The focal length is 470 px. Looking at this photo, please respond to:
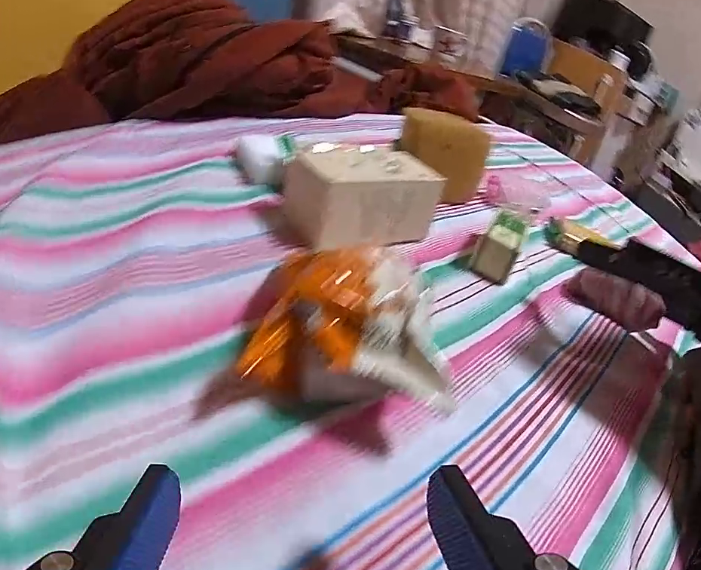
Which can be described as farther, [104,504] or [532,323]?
[532,323]

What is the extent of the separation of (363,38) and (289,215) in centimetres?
106.5

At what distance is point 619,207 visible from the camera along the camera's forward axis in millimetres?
609

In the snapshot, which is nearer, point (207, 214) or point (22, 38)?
point (207, 214)

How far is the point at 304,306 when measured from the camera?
168mm

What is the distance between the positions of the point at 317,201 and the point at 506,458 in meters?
0.179

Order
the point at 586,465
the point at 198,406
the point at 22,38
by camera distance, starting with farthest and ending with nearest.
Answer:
1. the point at 22,38
2. the point at 586,465
3. the point at 198,406

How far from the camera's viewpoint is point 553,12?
6.275 feet

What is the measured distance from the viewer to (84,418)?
0.493 feet

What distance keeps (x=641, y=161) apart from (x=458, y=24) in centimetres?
161.3

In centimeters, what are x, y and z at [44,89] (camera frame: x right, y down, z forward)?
(-32.4, -22.9, 39.4)

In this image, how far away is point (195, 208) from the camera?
29.6cm

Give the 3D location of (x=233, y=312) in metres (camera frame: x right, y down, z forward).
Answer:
(-0.058, 0.013, 0.225)

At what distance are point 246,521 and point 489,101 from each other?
1472 mm

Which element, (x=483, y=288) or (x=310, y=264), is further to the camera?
(x=483, y=288)

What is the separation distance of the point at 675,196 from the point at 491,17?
1512 mm

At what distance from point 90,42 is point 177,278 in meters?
0.376

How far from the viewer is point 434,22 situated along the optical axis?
1379 millimetres

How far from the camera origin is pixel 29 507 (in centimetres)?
11.5

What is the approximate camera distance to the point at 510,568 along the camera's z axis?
6.9 cm

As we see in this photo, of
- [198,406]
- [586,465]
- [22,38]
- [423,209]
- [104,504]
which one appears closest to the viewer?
[104,504]

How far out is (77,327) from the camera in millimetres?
186

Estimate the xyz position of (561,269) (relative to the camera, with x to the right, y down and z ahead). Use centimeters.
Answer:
(18.2, -1.8, 37.0)
